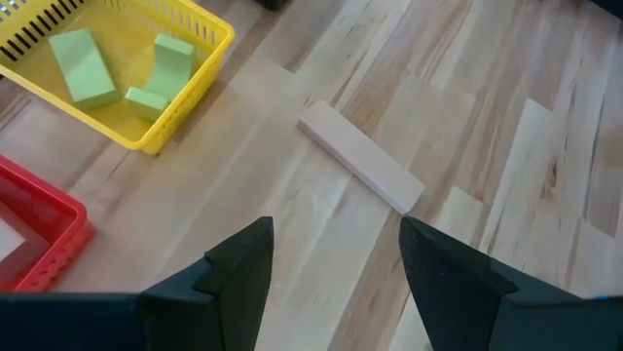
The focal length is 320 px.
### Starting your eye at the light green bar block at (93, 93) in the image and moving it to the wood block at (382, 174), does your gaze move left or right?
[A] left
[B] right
B

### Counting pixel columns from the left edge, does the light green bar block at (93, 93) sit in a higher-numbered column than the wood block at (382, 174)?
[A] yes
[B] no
B

